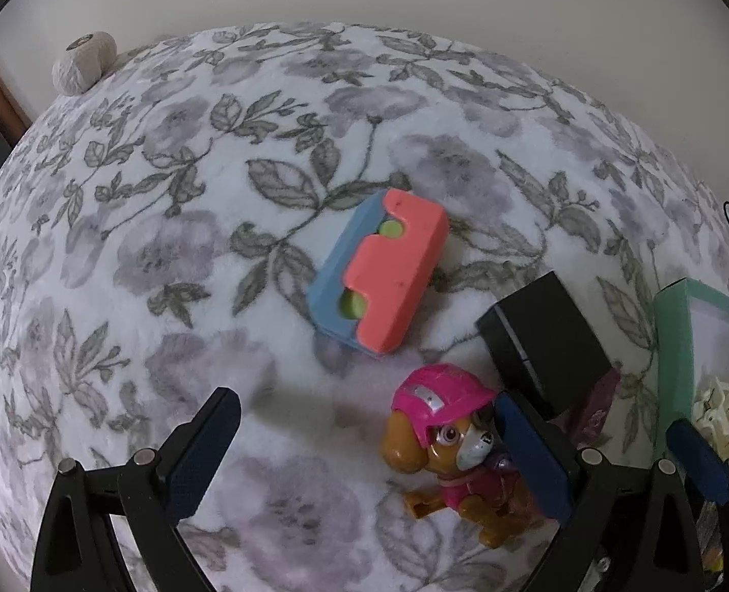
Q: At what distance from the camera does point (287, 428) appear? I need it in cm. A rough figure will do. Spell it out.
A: twelve centimetres
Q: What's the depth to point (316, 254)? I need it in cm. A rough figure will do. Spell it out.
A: fifteen centimetres
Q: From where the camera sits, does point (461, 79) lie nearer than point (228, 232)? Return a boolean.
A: false
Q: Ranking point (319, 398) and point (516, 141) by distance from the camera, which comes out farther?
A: point (516, 141)
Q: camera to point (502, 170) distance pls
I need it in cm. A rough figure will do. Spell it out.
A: seventeen centimetres
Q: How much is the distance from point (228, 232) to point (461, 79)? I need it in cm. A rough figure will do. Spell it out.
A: twenty-one centimetres
